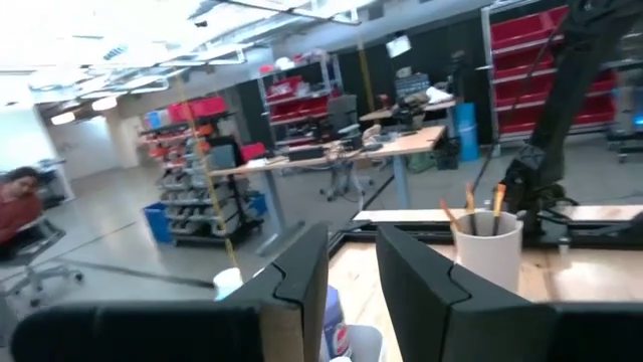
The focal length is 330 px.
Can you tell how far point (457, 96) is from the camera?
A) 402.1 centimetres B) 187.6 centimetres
A
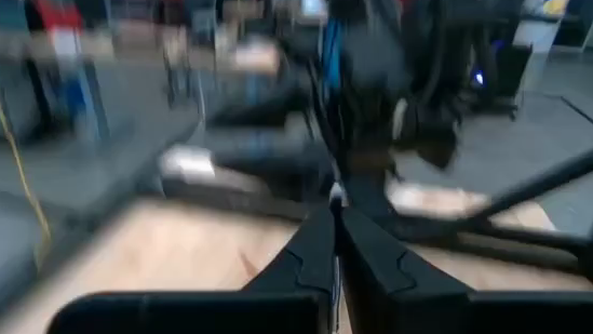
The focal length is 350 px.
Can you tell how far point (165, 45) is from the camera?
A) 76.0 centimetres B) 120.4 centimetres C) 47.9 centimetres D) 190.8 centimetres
D
